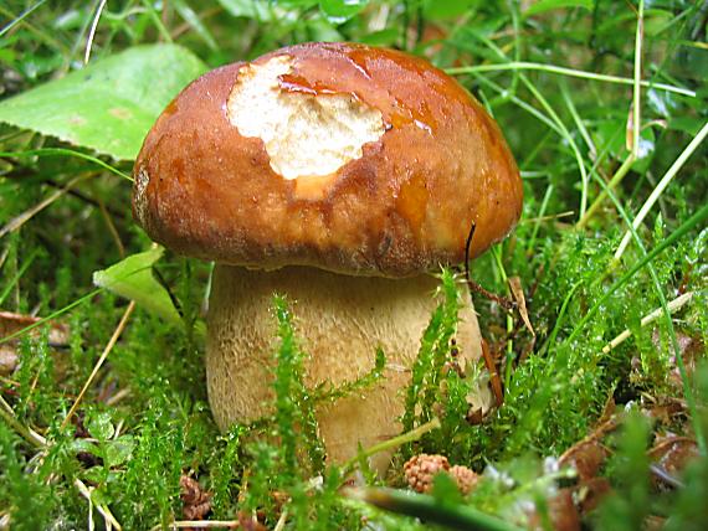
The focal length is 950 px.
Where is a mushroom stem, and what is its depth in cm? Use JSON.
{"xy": [326, 344], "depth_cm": 21.8}
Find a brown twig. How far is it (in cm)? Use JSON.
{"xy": [101, 361], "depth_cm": 24.2}
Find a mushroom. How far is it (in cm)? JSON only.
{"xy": [327, 217], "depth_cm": 19.5}
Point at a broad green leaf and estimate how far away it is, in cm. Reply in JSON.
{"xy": [139, 283], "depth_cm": 24.8}
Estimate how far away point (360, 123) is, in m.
0.201
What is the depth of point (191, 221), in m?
0.200
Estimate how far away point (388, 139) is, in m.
0.198
